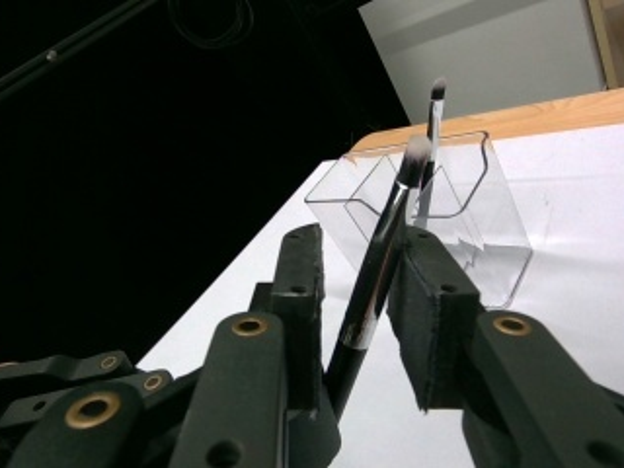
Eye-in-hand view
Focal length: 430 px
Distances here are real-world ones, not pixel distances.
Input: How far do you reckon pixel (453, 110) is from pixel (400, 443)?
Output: 1516 millimeters
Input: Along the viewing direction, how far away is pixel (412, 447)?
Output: 240 millimeters
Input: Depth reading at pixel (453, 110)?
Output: 1562 millimeters
